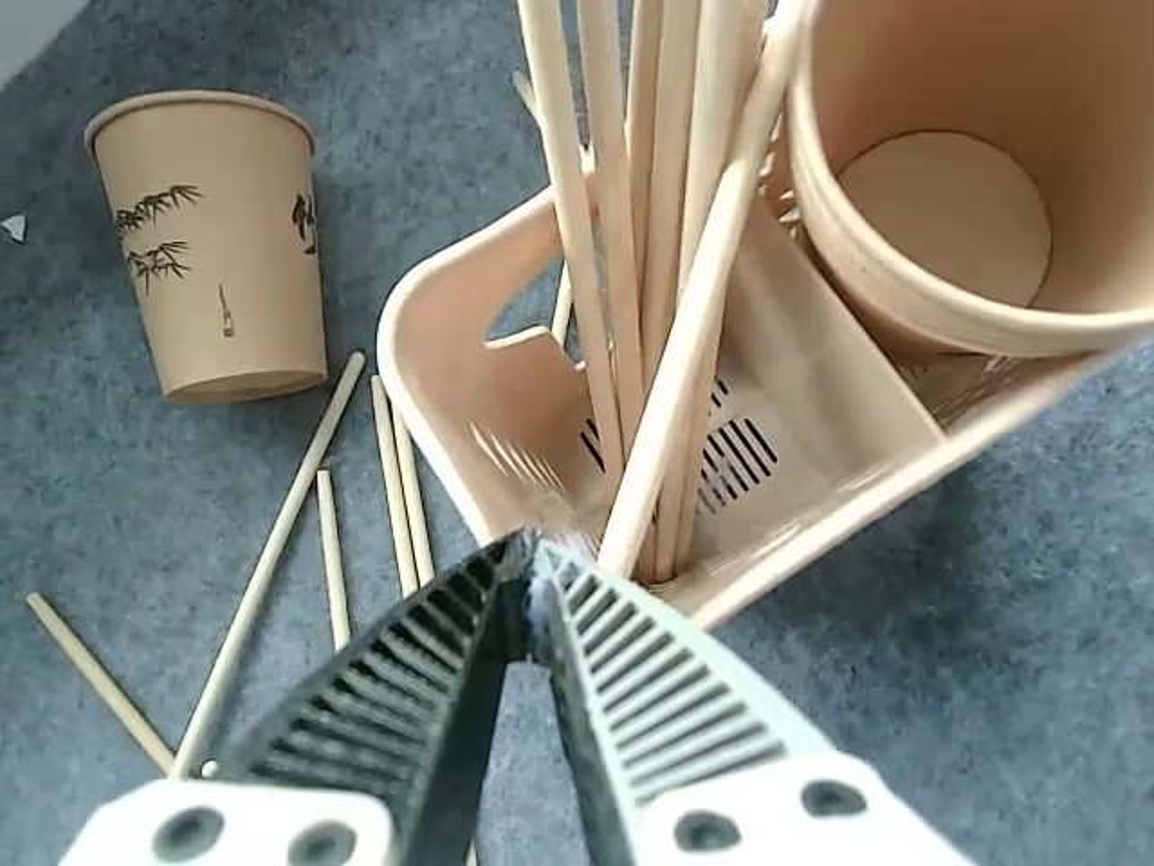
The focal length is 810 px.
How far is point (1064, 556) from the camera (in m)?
0.27
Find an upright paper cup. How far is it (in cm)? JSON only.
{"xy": [213, 244], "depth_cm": 26.1}
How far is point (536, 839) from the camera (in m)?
0.27
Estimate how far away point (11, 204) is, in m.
0.34
